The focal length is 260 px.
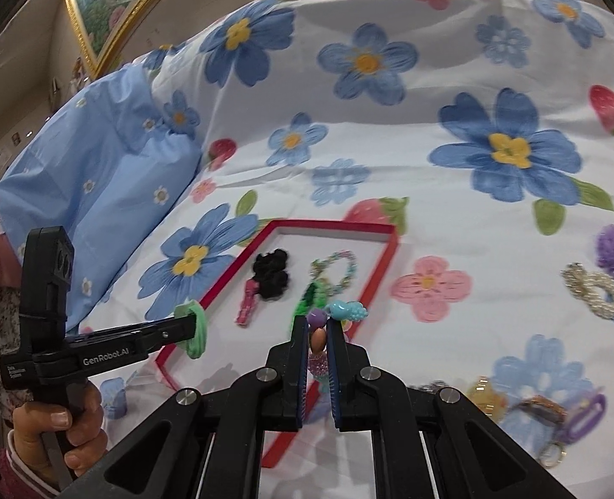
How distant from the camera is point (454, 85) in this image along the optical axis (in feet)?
1.115

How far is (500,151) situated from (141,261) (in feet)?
2.517

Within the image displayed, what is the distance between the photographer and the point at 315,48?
39.3 cm

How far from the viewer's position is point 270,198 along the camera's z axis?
496 millimetres

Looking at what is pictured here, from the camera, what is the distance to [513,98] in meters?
0.295

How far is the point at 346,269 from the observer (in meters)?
0.312

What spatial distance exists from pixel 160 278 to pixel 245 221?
21.0 cm

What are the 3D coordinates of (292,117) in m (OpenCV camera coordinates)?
(-0.034, -0.287, 0.521)

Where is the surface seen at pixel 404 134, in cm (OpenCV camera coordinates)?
(17.5, -20.9, 41.9)

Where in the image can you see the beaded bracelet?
(343,311)

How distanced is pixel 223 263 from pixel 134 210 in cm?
37.5

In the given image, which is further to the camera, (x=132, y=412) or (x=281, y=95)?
(x=281, y=95)

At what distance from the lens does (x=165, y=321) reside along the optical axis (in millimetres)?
181

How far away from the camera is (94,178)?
0.605m

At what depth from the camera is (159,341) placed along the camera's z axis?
166mm

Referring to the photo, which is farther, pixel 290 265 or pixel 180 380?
pixel 290 265

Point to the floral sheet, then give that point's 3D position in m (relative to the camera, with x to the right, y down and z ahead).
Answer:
[457,177], at (0.220, -0.107, 0.328)

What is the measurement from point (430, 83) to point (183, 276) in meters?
0.563

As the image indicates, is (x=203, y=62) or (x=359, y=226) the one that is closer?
(x=359, y=226)
